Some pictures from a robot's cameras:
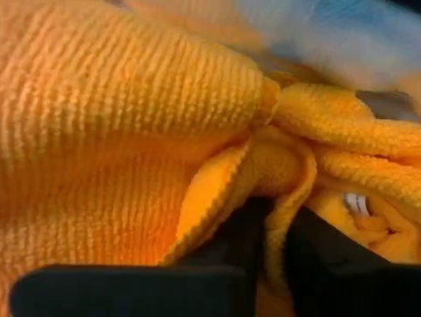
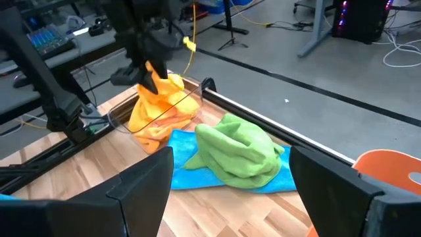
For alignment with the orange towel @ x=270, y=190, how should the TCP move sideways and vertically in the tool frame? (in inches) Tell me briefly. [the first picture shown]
The offset is 0.1 in left and 0.6 in up.
